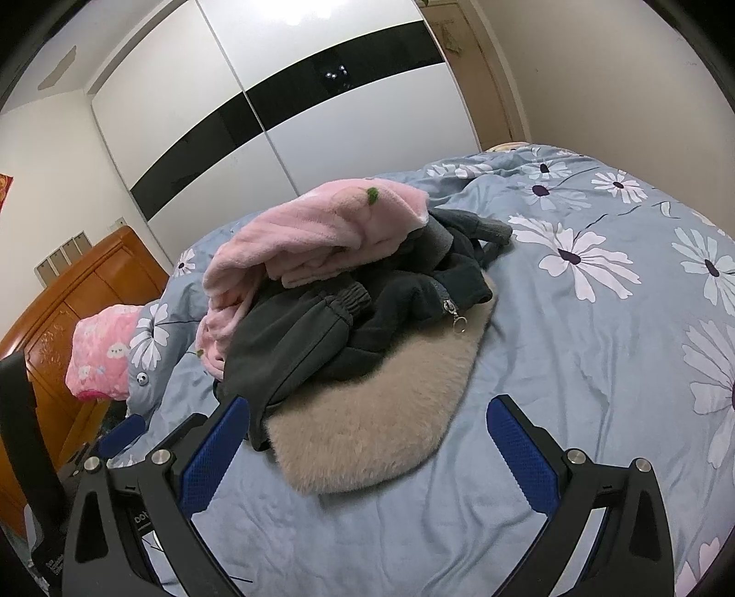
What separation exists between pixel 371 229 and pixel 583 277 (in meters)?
0.31

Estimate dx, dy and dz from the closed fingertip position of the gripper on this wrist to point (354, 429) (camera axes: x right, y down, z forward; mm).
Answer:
(-10, 64, 105)

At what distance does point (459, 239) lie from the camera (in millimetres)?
322

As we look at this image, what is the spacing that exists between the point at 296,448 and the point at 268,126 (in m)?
1.52

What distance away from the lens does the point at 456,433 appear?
24.6 cm

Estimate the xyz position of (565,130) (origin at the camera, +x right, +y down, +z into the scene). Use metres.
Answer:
(1.692, -1.560, 1.530)

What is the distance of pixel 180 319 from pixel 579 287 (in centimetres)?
79.0

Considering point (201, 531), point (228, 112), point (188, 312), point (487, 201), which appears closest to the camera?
point (201, 531)

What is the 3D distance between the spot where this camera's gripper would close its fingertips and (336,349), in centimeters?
12.2

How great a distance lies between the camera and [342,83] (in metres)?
1.05

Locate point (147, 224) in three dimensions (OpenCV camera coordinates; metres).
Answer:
(-1.494, -0.622, 1.436)

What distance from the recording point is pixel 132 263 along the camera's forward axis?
3.787 feet

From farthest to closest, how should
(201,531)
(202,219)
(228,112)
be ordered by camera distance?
(202,219) > (228,112) > (201,531)

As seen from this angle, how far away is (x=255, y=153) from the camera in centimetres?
125.0

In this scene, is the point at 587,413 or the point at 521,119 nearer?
the point at 587,413

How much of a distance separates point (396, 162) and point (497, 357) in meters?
1.34

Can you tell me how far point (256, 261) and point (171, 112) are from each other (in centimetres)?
166.5

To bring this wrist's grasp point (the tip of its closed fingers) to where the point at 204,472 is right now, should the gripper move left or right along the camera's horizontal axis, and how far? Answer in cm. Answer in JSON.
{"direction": "left", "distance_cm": 5.2}

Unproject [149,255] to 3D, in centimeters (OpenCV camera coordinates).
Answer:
(-127.5, -35.1, 128.2)

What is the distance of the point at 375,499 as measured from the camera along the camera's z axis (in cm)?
23.4

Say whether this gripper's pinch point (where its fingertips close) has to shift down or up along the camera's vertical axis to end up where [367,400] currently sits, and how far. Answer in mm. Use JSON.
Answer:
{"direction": "down", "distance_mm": 40}

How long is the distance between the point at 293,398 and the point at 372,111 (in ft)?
4.68

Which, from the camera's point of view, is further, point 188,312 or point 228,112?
point 228,112

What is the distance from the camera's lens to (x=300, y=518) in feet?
0.83

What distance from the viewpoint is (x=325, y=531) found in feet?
0.76

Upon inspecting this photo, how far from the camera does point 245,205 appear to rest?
143.3 centimetres

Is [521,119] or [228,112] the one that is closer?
[228,112]
